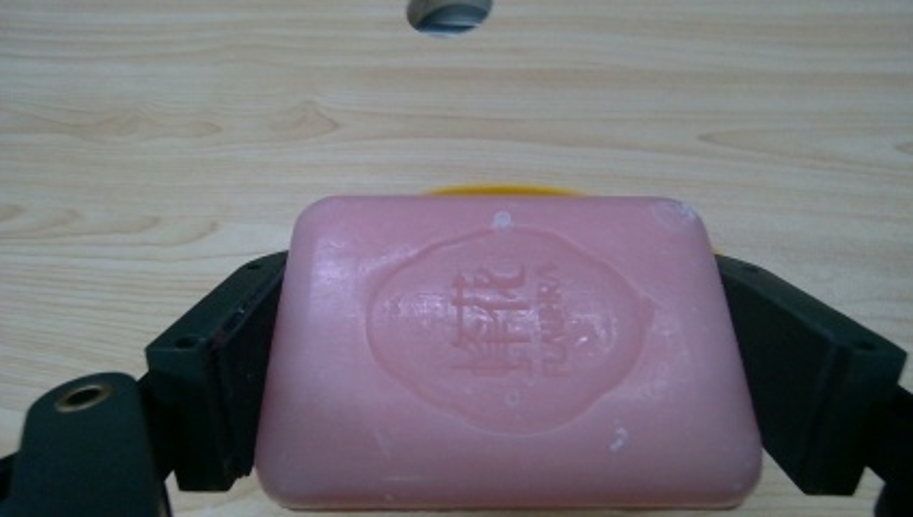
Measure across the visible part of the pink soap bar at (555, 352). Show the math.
Physical size ≈ 7.4 cm
Edges: (272, 352), (737, 352)
Apparent size = 737 - 272 = 465 px
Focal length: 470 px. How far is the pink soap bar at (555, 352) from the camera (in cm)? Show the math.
Depth = focal length * physical size / apparent size = 470 * 7.4 / 465 = 7.5 cm
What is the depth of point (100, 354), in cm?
20.2
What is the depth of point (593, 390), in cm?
6.9
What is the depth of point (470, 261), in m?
0.08
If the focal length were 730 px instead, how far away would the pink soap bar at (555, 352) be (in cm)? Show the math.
Depth = focal length * physical size / apparent size = 730 * 7.4 / 465 = 11.6 cm
